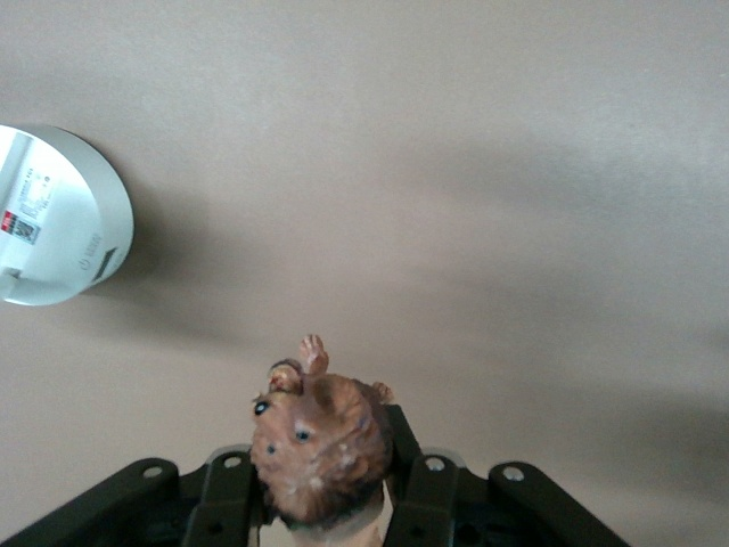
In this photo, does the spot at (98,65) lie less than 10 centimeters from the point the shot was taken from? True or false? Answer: False.
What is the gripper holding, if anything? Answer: A small brown animal figurine
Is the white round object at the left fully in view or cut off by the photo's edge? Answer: Cut off by the edge
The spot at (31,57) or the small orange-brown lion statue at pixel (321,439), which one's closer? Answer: The small orange-brown lion statue at pixel (321,439).
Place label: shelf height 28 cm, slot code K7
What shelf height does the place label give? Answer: 28 cm
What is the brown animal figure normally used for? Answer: Decoration
